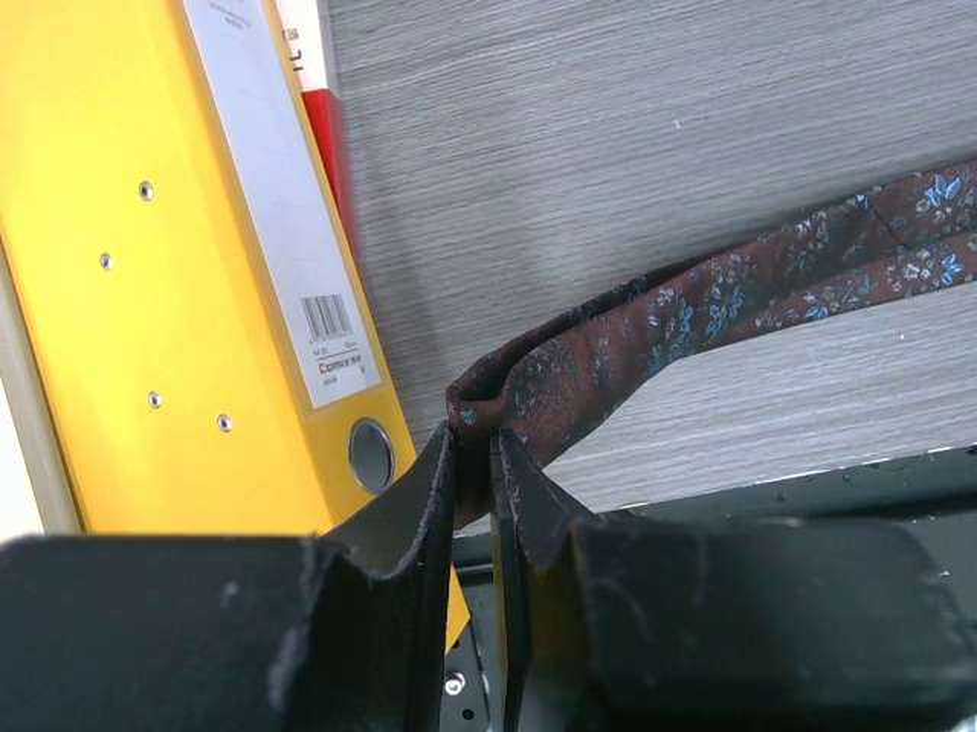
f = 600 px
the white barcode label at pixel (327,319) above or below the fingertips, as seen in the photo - Above
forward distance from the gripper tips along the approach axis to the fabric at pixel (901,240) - 12.8cm
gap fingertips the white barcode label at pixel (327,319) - 10.0cm
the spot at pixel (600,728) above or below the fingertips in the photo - Below
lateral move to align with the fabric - Right by 18.6cm
